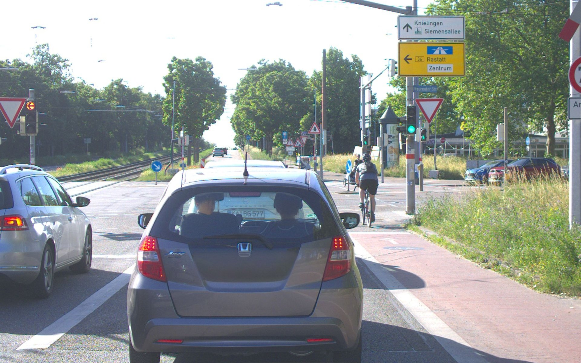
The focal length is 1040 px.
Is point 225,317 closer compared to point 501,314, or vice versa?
point 225,317

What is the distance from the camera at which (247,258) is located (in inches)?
261

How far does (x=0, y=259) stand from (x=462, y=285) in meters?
5.91

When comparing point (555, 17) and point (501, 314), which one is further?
point (555, 17)

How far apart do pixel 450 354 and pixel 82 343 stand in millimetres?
3132

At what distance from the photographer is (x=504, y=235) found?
16.0m

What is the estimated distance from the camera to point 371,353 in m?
8.52

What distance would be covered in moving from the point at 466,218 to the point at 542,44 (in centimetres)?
5943

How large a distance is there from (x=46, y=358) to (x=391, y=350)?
9.20 ft

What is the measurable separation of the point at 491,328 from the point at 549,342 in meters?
0.84

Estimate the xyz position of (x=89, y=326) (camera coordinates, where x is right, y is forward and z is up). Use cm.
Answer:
(-185, 967, -137)

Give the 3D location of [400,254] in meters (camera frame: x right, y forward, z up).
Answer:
(1.89, 17.51, -1.29)

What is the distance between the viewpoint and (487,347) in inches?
352

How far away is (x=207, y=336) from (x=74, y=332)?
2.87m

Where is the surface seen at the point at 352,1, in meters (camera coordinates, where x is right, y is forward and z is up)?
(1.78, 29.02, 4.91)

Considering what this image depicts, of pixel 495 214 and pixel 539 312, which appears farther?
pixel 495 214

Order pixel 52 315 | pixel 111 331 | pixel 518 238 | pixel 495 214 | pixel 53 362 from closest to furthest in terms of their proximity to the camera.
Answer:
1. pixel 53 362
2. pixel 111 331
3. pixel 52 315
4. pixel 518 238
5. pixel 495 214

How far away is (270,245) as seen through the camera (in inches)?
330

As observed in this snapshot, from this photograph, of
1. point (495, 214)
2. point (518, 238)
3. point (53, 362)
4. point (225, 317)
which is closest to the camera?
point (225, 317)

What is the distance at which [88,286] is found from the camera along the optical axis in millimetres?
13019

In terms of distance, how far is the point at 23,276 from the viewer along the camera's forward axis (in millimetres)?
10914

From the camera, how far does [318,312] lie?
22.5 feet

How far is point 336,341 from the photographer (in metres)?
6.88
